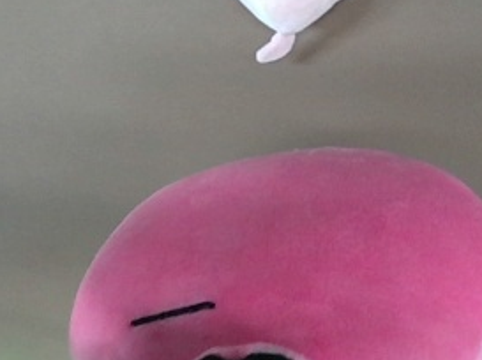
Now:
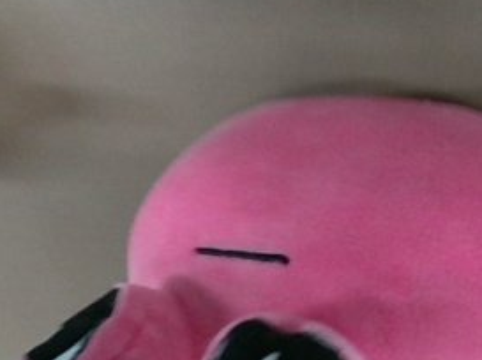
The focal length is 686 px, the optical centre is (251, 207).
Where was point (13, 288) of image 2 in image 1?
[409, 98]
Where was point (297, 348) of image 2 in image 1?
moved
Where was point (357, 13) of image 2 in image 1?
out of view
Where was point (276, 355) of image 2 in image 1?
moved
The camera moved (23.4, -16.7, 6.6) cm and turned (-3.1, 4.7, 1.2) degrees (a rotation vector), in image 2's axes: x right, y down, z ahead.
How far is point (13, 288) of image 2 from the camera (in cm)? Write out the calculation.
Match in image 1: (409, 98)
Lens distortion: small
With the camera's turn undone = (409, 98) rotated by (3.1, -4.7, -1.2) degrees = (349, 59)
Shift in x = 349 - 13 = 336 px
Pixels from centre = 349 - 251 = 98 px
Depth = (focal length × move right - pixels from centre × move ahead) / shift = (686 × 23.4 - 98 × 6.6) / 336 = (16052.4 - 646.8) / 336 = 15405.6 / 336 = 45.9 cm
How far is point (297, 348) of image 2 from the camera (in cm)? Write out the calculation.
Match in image 1: it moved, so can't triangulate
Depth ≈ 16.6 cm
